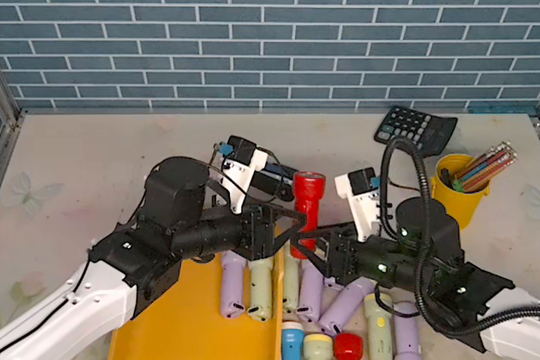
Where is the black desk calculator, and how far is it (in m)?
(419, 132), 1.177 m
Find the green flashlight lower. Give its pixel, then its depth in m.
(317, 348), 0.865 m
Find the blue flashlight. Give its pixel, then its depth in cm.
(294, 333), 88.2 cm
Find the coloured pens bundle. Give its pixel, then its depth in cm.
(476, 176), 97.8 cm
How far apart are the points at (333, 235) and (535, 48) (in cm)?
71.4
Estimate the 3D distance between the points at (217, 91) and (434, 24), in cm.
47.5
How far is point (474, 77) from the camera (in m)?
1.227
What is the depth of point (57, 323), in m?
0.503
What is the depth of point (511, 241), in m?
1.035
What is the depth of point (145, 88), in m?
1.239
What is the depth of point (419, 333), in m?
0.905
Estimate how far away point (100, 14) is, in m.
1.091
